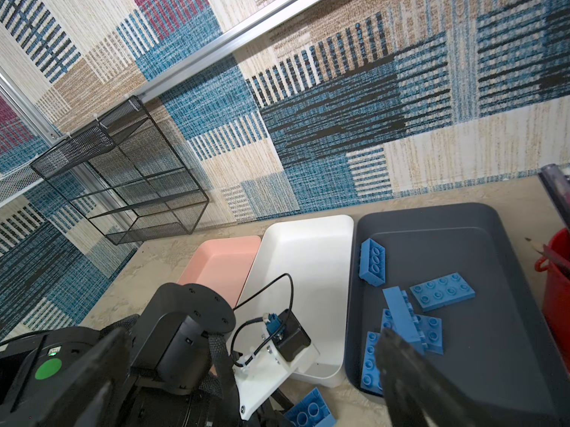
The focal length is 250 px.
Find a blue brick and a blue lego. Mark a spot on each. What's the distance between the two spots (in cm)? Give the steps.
Blue brick: pixel (367, 382), depth ≈ 29.1 cm
Blue lego: pixel (447, 289), depth ≈ 32.7 cm
Offset across the image ≈ 14.8 cm
Depth offset = 32.7 − 29.1 = 3.6 cm
Total distance = √(offset across the image² + depth offset²) = √(14.8² + 3.6²) = 15.2 cm
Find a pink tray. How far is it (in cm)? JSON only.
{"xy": [221, 261], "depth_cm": 61.5}
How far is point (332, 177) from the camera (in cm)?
56.8
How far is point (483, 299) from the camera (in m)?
0.316
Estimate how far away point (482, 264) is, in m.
0.348
